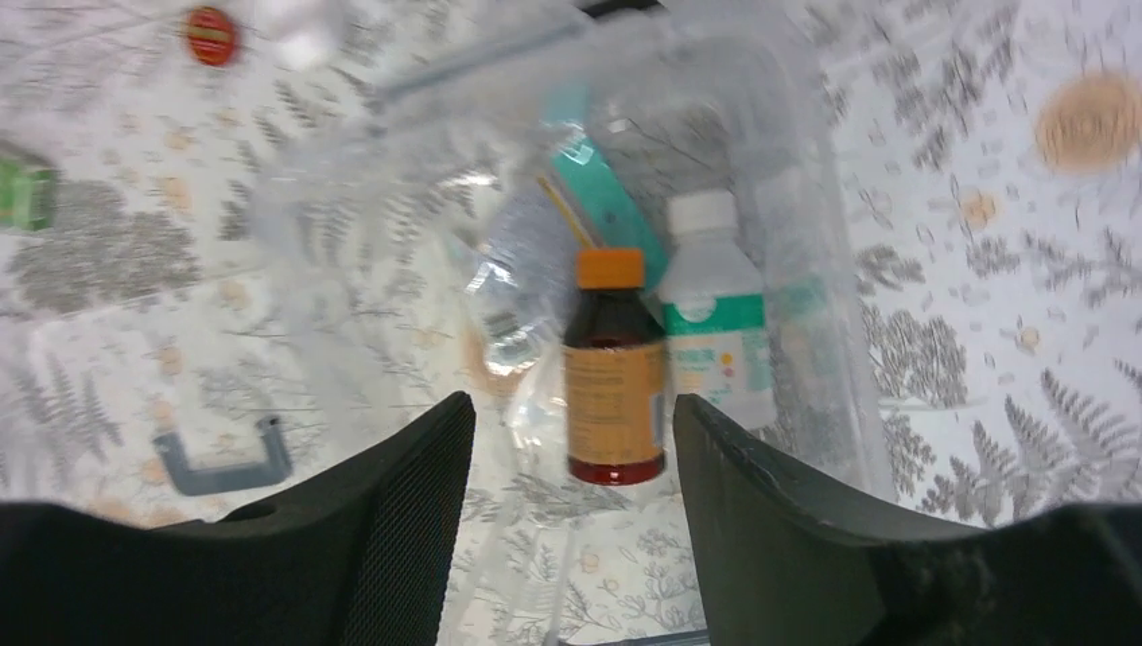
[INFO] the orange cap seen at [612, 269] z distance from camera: 24.4 centimeters
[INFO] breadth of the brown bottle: 4.3 centimeters
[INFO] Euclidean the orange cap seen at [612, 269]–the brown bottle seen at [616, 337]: 2.8 centimeters
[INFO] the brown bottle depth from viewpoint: 24.3 centimeters
